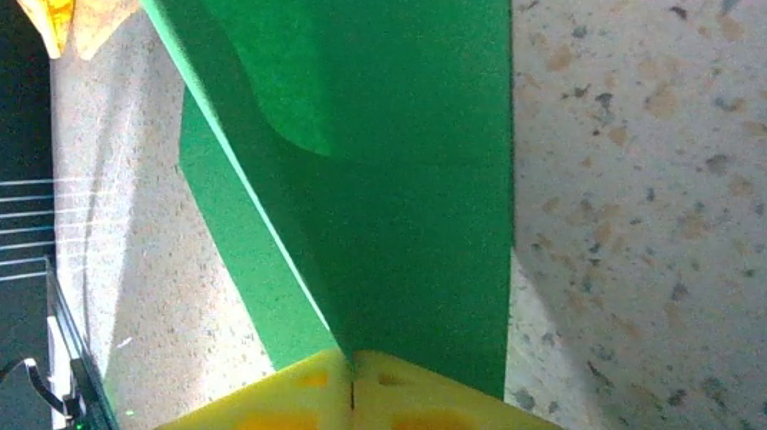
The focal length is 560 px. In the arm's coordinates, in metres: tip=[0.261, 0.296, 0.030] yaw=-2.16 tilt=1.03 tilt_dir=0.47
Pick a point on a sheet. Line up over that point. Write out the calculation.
Sheet: pixel (372, 39)
Going straight down, the gripper lands at: (449, 353)
Error right in the image ≈ 0.001 m
Error up in the image ≈ 0.056 m
Image right, in the arm's axes = (cos(yaw), sin(yaw)) = (cos(-2.16), sin(-2.16)) = (-0.556, -0.831)
Image up, in the arm's axes = (-sin(yaw), cos(yaw)) = (0.831, -0.556)
Move = error right × image right + error up × image up = 0.001 × (-0.556, -0.831) + 0.056 × (0.831, -0.556) = (0.046, -0.032) m
Goal = tip + move = (0.261, 0.296) + (0.046, -0.032) = (0.307, 0.264) m
Length of the move = √(0.046² + (-0.032)²) = 0.056 m
Already lined up (within 0.02 m)? 0.056 ≥ 0.02, so no
